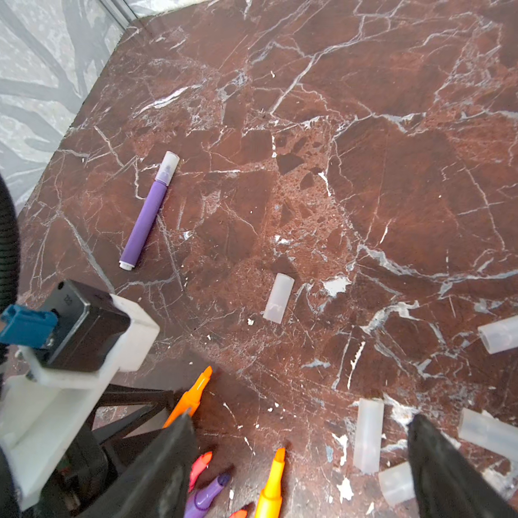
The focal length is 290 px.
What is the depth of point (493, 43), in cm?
24.4
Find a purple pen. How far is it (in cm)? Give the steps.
Pixel: (153, 202)
Edges: (124, 269), (174, 153)
Apparent size = sqrt((174 - 124)^2 + (269 - 153)^2) = 126 px
Actual size: about 13.7 cm
Distance from the camera = focal length * actual size / apparent size = 290 * 13.7 / 126 = 31.5 cm
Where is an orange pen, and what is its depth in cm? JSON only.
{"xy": [190, 400], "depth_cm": 23.2}
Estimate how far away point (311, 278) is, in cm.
23.7
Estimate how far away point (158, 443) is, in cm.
7.9
